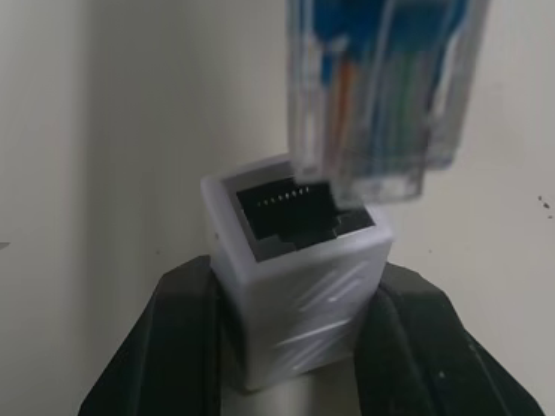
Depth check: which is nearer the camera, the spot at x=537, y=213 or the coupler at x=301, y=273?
coupler at x=301, y=273
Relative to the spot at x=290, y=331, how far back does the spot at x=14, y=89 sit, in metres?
0.040
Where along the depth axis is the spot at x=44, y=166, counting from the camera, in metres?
0.114
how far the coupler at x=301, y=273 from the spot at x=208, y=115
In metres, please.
0.059
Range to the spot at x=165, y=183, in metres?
0.115
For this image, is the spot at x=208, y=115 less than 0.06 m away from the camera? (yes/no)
no
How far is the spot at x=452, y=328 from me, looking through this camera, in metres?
0.074
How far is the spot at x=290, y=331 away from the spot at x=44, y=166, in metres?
0.063
